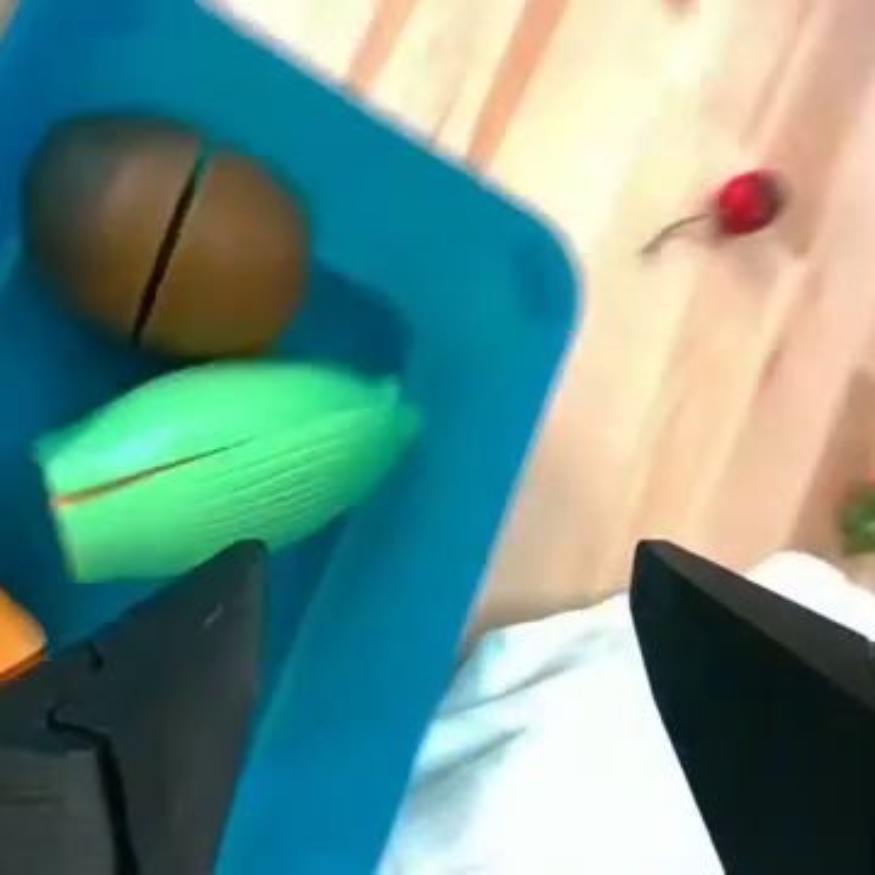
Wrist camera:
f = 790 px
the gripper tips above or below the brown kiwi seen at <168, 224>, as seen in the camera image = Below.
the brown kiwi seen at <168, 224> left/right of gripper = Left.
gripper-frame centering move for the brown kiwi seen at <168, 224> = Left by 0.06 meters; up by 0.04 meters.
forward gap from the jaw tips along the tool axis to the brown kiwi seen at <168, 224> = 0.07 meters.
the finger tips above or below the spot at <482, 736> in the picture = Above.
